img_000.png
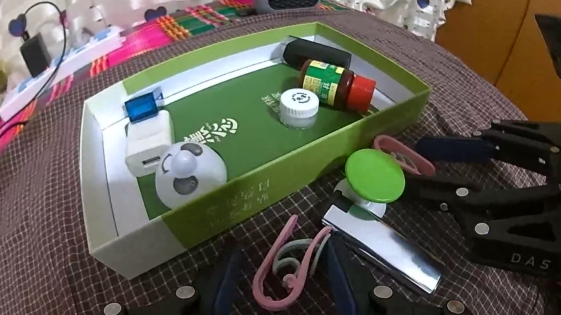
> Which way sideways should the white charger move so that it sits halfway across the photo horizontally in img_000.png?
Right.
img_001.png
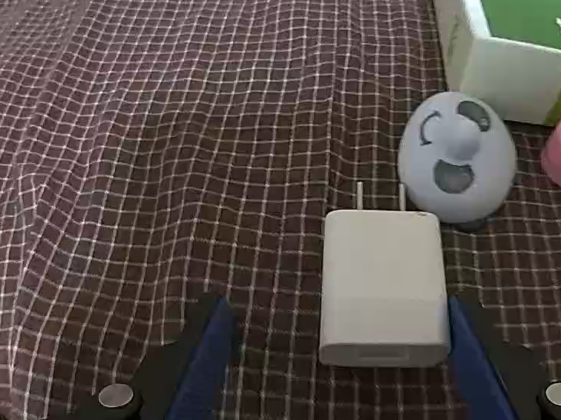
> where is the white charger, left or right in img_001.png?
Right.
